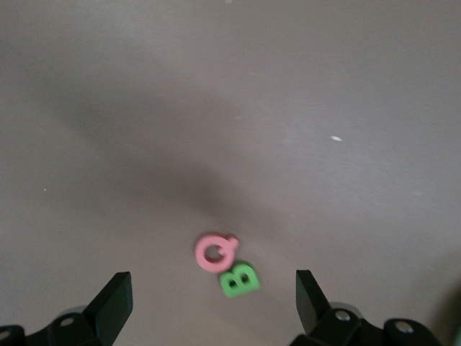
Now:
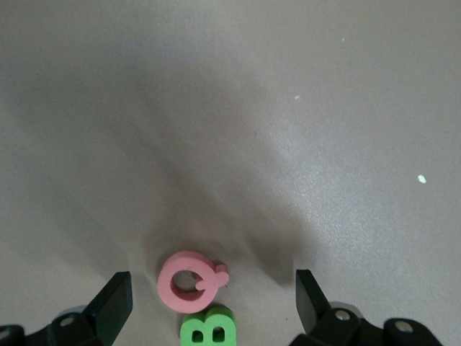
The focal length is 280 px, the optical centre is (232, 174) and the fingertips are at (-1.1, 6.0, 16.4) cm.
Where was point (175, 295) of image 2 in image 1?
[208, 262]
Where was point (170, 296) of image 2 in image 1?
[205, 263]
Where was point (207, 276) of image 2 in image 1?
[226, 246]
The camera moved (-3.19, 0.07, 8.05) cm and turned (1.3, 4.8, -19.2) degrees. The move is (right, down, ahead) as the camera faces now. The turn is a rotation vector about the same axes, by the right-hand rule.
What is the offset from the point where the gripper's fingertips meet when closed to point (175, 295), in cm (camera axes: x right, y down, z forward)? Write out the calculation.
In image 1: (208, 262)
Lens distortion: small
Corrected for the turn = (208, 262) rotated by (-1.3, -4.8, 19.2) degrees = (155, 253)
Disparity in y = 253 − 295 = -42 px
Pixels from centre = 253 − 174 = 79 px
Depth = (focal length × move down − pixels from centre × move ahead) ÷ disparity = (280 × 0.07 − 79 × 8.05) ÷ (-42) = (19.6 − 635.95) ÷ (-42) = -616.35 ÷ (-42) = 14.7 cm
Right of the camera = (x − centre x) × depth ÷ focal length = (175 − 232) × 14.7 ÷ 280 = -3.0 cm
Down from the camera = (y − centre y) × depth ÷ focal length = (295 − 174) × 14.7 ÷ 280 = 6.4 cm
From the fingertips = (right, down, depth) − fingertips = (-3.0, 6.4, 14.7) − (-1.1, 6.0, 16.4) = (-1.9, 0.4, -1.7) cm
Would the fingertips close on that exact spot? yes
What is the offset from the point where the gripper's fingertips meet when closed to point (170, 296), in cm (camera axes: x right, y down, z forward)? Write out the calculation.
In image 1: (205, 263)
Lens distortion: small
Corrected for the turn = (205, 263) rotated by (-1.3, -4.8, 19.2) degrees = (152, 253)
Disparity in y = 253 − 296 = -43 px
Pixels from centre = 253 − 174 = 79 px
Depth = (focal length × move down − pixels from centre × move ahead) ÷ disparity = (280 × 0.07 − 79 × 8.05) ÷ (-43) = (19.6 − 635.95) ÷ (-43) = -616.35 ÷ (-43) = 14.3 cm
Right of the camera = (x − centre x) × depth ÷ focal length = (170 − 232) × 14.3 ÷ 280 = -3.2 cm
Down from the camera = (y − centre y) × depth ÷ focal length = (296 − 174) × 14.3 ÷ 280 = 6.2 cm
From the fingertips = (right, down, depth) − fingertips = (-3.2, 6.2, 14.3) − (-1.1, 6.0, 16.4) = (-2.1, 0.2, -2.1) cm
Would the fingertips close on that exact spot? maybe
